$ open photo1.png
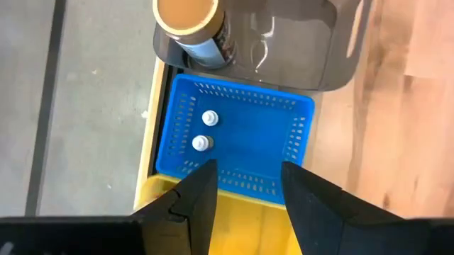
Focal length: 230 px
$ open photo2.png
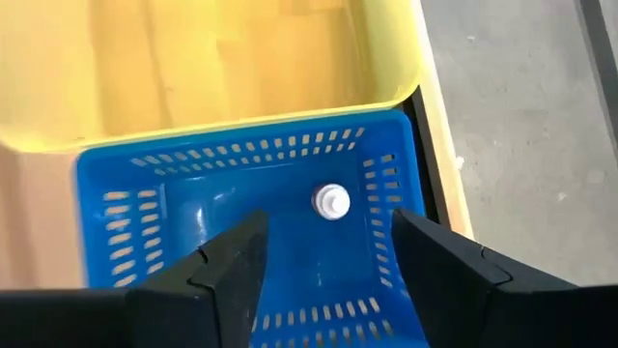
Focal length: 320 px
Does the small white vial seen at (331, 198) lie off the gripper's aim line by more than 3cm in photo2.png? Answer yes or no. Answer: No
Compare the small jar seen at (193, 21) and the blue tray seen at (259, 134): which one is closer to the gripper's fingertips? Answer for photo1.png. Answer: small jar
